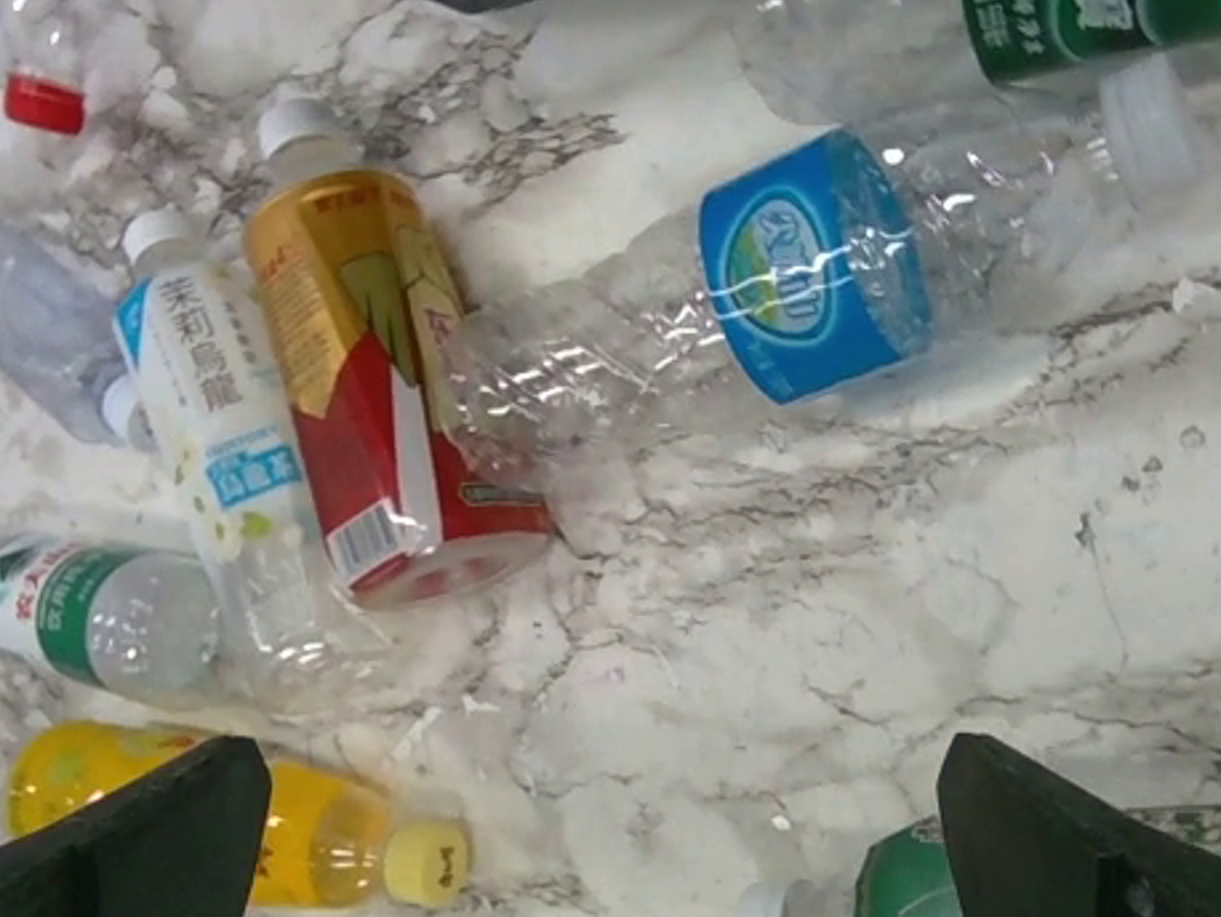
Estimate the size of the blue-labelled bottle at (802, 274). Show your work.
Actual size ≈ 21.0 cm
Edges: (451, 392), (1199, 142)
Size in pixels = √((1199 - 451)² + (392 - 142)²) = 789 px
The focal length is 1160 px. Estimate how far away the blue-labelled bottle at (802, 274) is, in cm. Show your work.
Depth = focal length · actual size / size in pixels = 1160 · 21.0 / 789 = 30.9 cm
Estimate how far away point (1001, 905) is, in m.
0.126
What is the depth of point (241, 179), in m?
0.490
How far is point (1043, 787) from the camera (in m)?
0.119
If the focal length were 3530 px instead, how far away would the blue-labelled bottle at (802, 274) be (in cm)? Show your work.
Depth = focal length · actual size / size in pixels = 3530 · 21.0 / 789 = 94.0 cm
